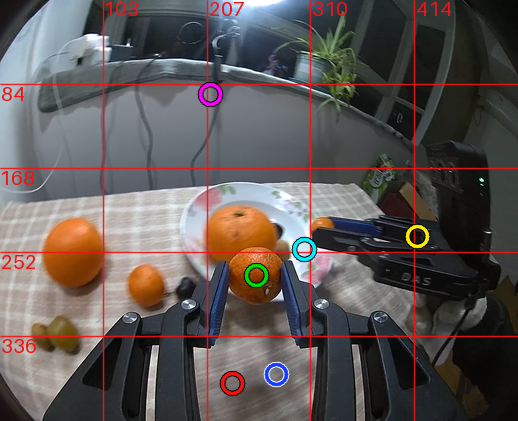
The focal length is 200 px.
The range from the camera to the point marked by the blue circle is 13 centimeters.
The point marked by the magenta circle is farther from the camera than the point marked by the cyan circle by 13 centimeters.
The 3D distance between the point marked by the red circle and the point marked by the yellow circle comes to 21 centimeters.
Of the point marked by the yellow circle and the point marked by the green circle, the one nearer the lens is the point marked by the green circle.
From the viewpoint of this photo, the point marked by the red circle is 12 centimeters away.
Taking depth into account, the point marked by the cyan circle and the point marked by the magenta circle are 36 centimeters apart.
